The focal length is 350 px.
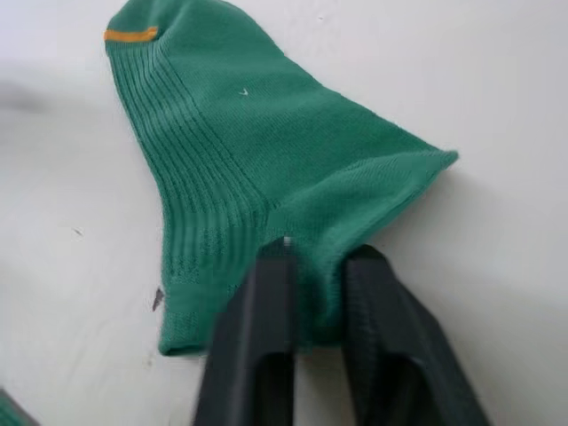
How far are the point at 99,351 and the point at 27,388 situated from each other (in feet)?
0.079

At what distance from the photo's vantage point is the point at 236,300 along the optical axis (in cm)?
6.9

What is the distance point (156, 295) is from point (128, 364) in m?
0.022

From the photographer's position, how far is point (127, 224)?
0.137m

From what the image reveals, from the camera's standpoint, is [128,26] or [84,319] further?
[128,26]

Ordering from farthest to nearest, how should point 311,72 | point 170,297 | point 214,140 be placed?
1. point 311,72
2. point 214,140
3. point 170,297

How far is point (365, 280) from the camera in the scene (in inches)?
2.75

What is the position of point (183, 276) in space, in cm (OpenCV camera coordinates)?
(-3.1, 2.0, 10.6)

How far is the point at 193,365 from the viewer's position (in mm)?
100

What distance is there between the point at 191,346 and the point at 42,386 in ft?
0.172

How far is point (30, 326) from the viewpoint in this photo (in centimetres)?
11.9

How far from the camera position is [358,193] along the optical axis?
0.103 m

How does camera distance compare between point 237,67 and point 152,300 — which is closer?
point 152,300

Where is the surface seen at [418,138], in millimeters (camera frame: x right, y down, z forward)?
(46, -25, 119)

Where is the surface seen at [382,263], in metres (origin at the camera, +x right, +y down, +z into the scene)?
(0.021, 0.011, 0.074)

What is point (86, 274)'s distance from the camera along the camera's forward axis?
126mm

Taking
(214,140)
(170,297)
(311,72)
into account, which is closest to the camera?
(170,297)

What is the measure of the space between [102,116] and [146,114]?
44 millimetres

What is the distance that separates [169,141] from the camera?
5.55 inches

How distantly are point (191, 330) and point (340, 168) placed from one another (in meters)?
0.069

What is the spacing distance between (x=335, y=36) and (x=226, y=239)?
13.5cm

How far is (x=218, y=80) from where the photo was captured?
0.155 meters

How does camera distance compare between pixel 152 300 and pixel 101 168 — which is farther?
pixel 101 168
